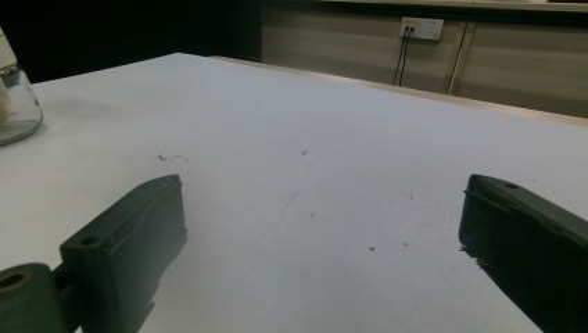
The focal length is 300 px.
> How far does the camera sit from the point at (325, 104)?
391mm.
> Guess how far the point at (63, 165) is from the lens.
262mm.
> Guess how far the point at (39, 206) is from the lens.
216mm.
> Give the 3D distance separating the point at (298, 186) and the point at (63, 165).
208mm.
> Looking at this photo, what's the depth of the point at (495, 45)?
1202mm.
